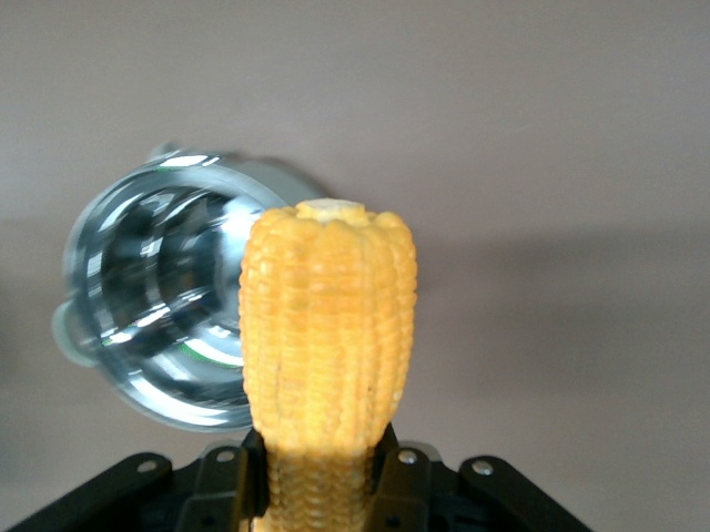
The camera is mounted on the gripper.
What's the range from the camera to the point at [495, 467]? The point at [495, 467] is at a depth of 10.8 cm.
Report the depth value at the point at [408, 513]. The point at [408, 513] sits 8.8 cm from the camera.
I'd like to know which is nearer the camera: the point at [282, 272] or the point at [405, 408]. Of the point at [282, 272] and the point at [405, 408], the lower depth value goes to the point at [282, 272].
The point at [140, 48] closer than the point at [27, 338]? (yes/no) yes
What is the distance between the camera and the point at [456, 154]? The distance from the camera to the point at [456, 154] is 42.7 cm.
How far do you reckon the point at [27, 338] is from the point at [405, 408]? Measured point to point, the point at [27, 338] and the point at [405, 408] are 50.3 cm apart.
